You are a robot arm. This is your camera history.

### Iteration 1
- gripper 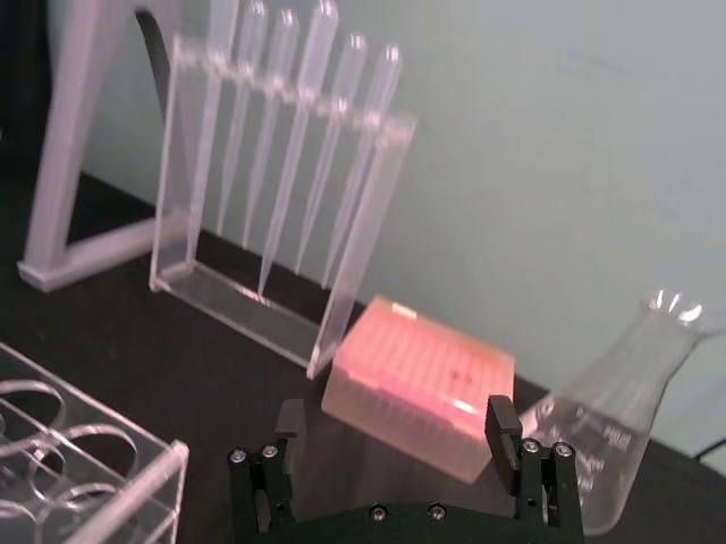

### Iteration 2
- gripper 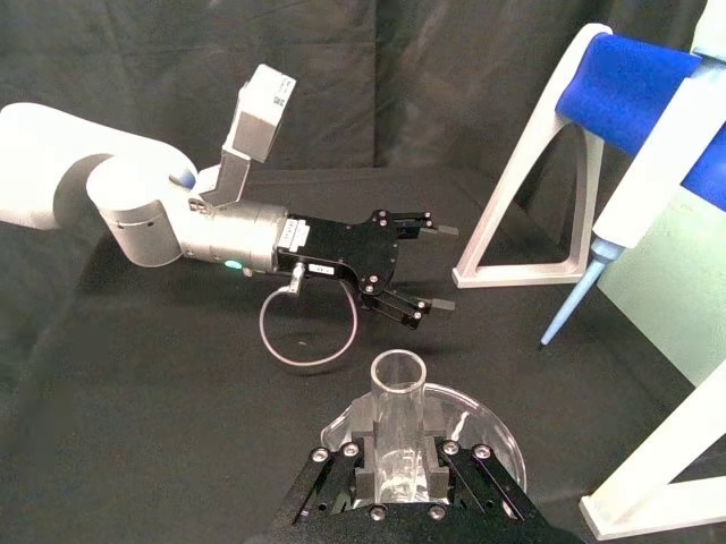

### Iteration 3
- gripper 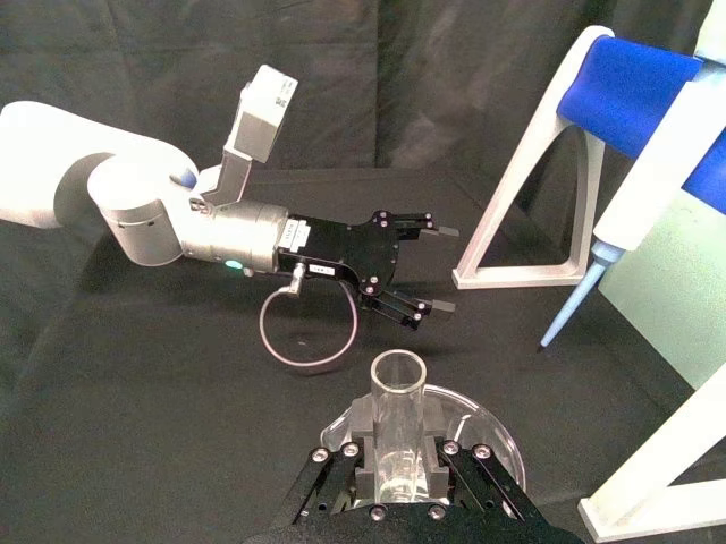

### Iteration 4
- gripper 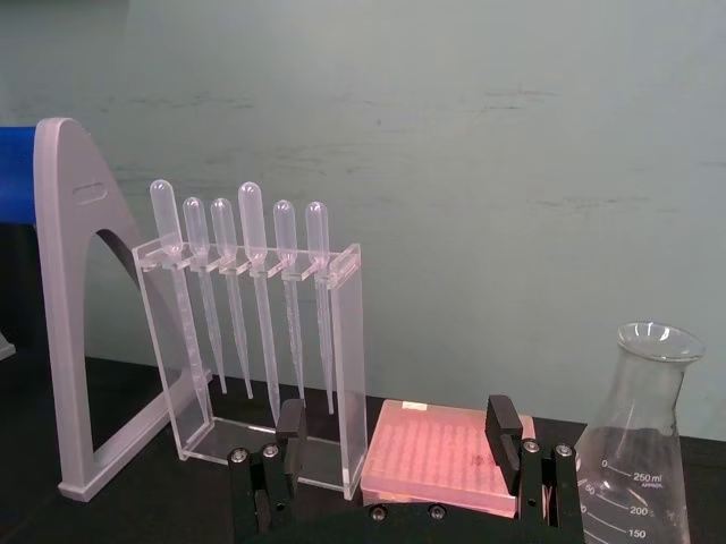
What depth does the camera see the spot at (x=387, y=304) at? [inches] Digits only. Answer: 28.9
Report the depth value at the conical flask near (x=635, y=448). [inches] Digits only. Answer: 10.1
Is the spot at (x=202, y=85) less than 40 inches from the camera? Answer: Yes
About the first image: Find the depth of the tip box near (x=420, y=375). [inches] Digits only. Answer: 11.2
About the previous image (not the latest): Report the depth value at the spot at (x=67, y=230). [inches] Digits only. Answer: 32.5
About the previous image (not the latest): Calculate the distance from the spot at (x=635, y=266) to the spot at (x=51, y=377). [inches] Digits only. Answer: 36.5
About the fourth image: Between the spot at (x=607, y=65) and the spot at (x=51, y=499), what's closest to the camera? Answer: spot at (x=51, y=499)
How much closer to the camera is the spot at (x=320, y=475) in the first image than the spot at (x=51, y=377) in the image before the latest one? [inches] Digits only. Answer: 4.9
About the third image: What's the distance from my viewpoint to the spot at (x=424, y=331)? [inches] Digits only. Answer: 18.4
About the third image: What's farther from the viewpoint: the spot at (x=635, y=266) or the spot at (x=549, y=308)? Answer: spot at (x=635, y=266)
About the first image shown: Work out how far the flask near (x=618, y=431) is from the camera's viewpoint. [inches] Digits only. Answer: 10.0
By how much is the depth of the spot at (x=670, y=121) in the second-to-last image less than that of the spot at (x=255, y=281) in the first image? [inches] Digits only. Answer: 6.1
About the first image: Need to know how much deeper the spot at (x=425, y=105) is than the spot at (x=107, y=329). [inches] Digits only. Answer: 12.0
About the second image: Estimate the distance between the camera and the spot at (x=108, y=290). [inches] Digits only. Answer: 19.3
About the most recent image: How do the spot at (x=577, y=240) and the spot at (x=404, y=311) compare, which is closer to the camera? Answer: spot at (x=577, y=240)
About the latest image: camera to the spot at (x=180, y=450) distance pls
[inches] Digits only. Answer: 15.2
